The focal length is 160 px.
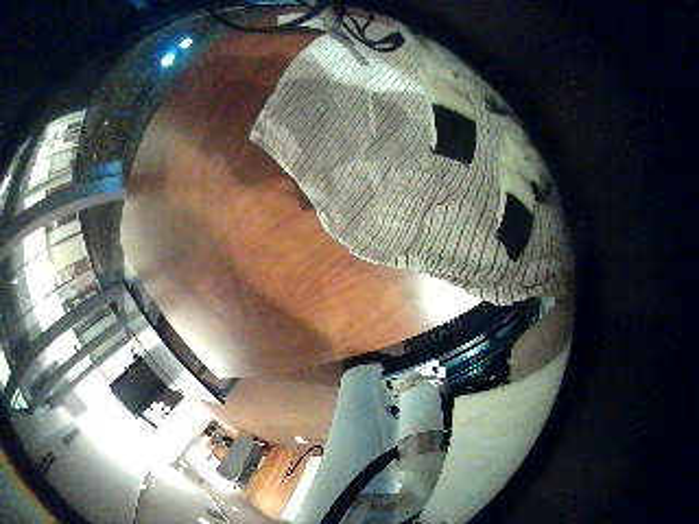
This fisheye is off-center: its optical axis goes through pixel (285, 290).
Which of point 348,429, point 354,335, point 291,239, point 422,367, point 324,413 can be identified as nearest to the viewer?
point 291,239

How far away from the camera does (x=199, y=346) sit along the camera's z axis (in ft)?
1.419

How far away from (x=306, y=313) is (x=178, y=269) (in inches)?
11.21

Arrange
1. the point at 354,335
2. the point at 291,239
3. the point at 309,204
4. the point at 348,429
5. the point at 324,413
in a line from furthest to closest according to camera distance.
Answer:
the point at 324,413 → the point at 348,429 → the point at 354,335 → the point at 291,239 → the point at 309,204

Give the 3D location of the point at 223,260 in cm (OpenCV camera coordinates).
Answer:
(-9.6, -4.7, 25.0)

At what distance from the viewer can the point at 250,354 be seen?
1.119 feet

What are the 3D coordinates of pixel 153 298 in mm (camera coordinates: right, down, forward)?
(-417, 24, 438)

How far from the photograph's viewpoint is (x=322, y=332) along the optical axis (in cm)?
23.7

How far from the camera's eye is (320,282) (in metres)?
0.203

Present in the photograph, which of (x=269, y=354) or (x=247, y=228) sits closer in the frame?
(x=247, y=228)

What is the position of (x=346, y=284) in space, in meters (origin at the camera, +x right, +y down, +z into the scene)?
(0.075, -0.007, 0.191)

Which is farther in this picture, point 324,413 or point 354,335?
point 324,413

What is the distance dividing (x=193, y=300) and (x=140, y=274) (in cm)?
27.7

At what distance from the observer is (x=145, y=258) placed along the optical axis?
36.3cm

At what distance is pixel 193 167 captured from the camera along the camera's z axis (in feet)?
0.633

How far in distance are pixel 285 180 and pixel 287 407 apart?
8.324 feet

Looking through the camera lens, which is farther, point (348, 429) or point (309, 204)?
point (348, 429)

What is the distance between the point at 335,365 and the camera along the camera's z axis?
126.9 cm

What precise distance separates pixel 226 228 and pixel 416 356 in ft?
1.392

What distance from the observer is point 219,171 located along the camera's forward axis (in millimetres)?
184

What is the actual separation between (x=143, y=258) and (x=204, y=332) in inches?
11.11

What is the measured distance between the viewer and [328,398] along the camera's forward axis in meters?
1.538

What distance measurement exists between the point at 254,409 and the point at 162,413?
3.367 meters
